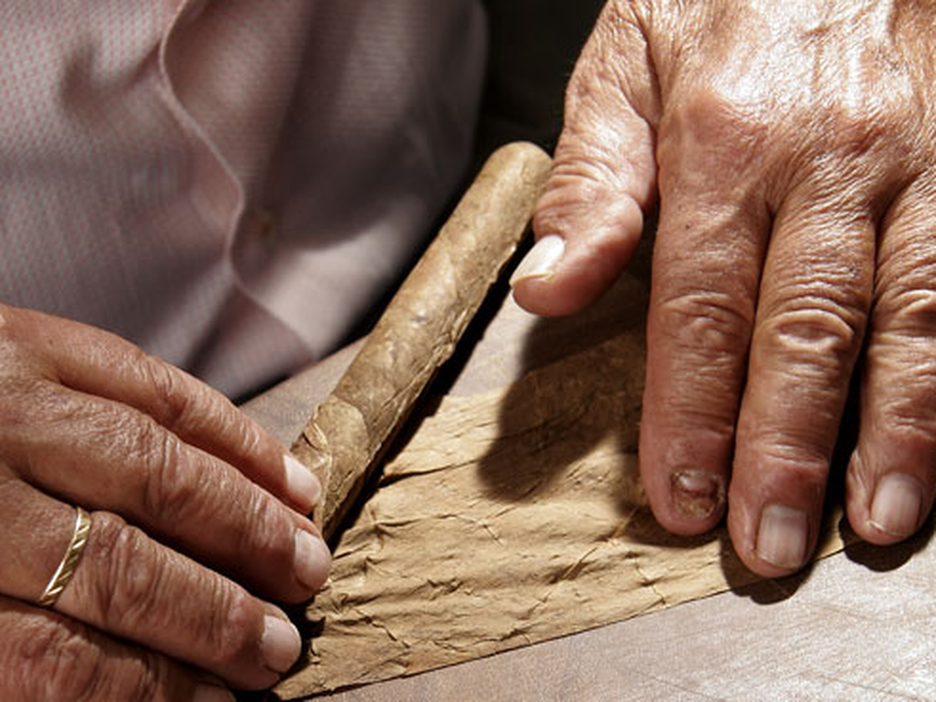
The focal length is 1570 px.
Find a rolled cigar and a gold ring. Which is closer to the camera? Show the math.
Rolled cigar: pixel (420, 329), depth ≈ 40.4 cm
Gold ring: pixel (69, 559), depth ≈ 31.5 cm
Depths: 31.5 < 40.4
Closer to the camera: gold ring
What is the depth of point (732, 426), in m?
0.365
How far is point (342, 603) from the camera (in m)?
0.361
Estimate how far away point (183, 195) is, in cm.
44.0
